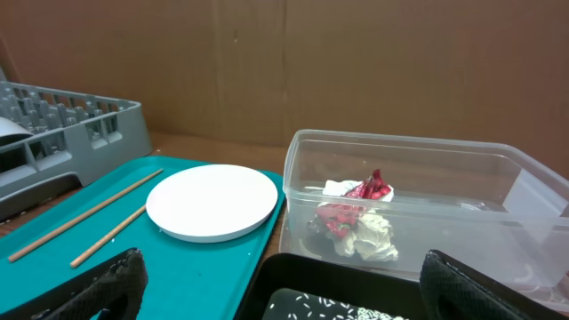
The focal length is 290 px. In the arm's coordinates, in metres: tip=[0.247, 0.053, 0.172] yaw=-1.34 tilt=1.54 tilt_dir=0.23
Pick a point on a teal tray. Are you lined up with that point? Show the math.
Teal tray: pixel (200, 272)
Spot straight below the gripper: below the picture
Error right in the picture ≈ -0.085 m
Error up in the picture ≈ 0.161 m
Picture right, in the arm's axes = (cos(yaw), sin(yaw)) = (cos(-1.34), sin(-1.34)) = (0.229, -0.973)
Picture up, in the arm's axes = (-sin(yaw), cos(yaw)) = (0.973, 0.229)
Move = error right × picture right + error up × picture up = -0.085 × (0.229, -0.973) + 0.161 × (0.973, 0.229) = (0.137, 0.120) m
Goal = tip + move = (0.247, 0.053) + (0.137, 0.120) = (0.384, 0.173) m
Distance to move = √(0.137² + 0.120²) = 0.182 m
Lined up (within 0.02 m)? 0.182 ≥ 0.02, so no
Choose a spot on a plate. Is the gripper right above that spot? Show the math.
Plate: pixel (212, 201)
Spot straight below the gripper: below the picture
Error right in the picture ≈ -0.102 m
Error up in the picture ≈ 0.291 m
Picture right, in the arm's axes = (cos(yaw), sin(yaw)) = (cos(-1.34), sin(-1.34)) = (0.229, -0.973)
Picture up, in the arm's axes = (-sin(yaw), cos(yaw)) = (0.973, 0.229)
Move = error right × picture right + error up × picture up = -0.102 × (0.229, -0.973) + 0.291 × (0.973, 0.229) = (0.260, 0.166) m
Goal = tip + move = (0.247, 0.053) + (0.260, 0.166) = (0.507, 0.219) m
Distance to move = √(0.260² + 0.166²) = 0.308 m
Lined up (within 0.02 m)? 0.308 ≥ 0.02, so no
